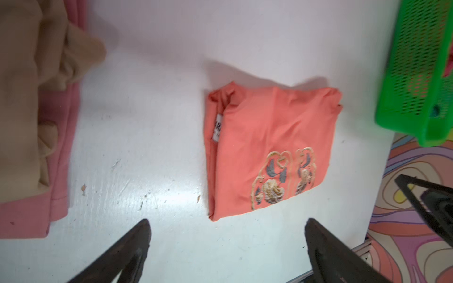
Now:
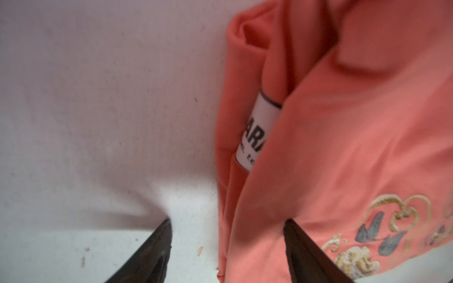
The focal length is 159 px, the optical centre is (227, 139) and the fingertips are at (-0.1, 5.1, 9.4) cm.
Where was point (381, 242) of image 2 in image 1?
[279, 175]
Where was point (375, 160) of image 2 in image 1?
[263, 136]
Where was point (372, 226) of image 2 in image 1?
[271, 166]
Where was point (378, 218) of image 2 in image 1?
[272, 162]
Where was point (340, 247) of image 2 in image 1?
[263, 180]
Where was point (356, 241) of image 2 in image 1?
[268, 175]
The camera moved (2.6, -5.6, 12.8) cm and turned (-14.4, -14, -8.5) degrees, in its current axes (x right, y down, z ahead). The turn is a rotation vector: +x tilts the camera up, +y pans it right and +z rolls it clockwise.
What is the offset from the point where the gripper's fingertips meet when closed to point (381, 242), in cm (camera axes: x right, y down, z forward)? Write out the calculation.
In image 1: (279, 175)
Lens distortion: small
Corrected for the turn = (279, 175) rotated by (14.4, 14, 8.5) degrees = (320, 147)
Shift in y = 147 - 242 = -95 px
Pixels from centre = 147 - 139 = 8 px
Depth = (focal length * move down - pixels from centre * move ahead) / shift = (159 * (-5.6) - 8 * 12.8) / (-95) = (-890.4 - 102.4) / (-95) = -992.8 / (-95) = 10.5 cm
Right of the camera ≈ 10.2 cm
Down from the camera ≈ 6.4 cm
From the fingertips = (right, down, depth) - fingertips = (10.2, 6.4, 10.5) - (-0.1, 5.1, 9.4) = (10.3, 1.3, 1.1) cm
Would closing now pinch that exact spot? no
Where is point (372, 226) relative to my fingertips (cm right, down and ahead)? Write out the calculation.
In image 1: (271, 166)
Lens distortion: small
Corrected for the turn = (271, 166) rotated by (14.4, 14, 8.5) degrees = (314, 136)
Shift in y = 136 - 226 = -90 px
Pixels from centre = 136 - 139 = -3 px
Depth = (focal length * move down - pixels from centre * move ahead) / shift = (159 * (-5.6) - (-3) * 12.8) / (-90) = (-890.4 - (-38.4)) / (-90) = -852 / (-90) = 9.5 cm
Right of the camera ≈ 8.7 cm
Down from the camera ≈ 4.9 cm
From the fingertips = (right, down, depth) - fingertips = (8.7, 4.9, 9.5) - (-0.1, 5.1, 9.4) = (8.8, -0.2, 0.1) cm
Would closing now pinch that exact spot? no
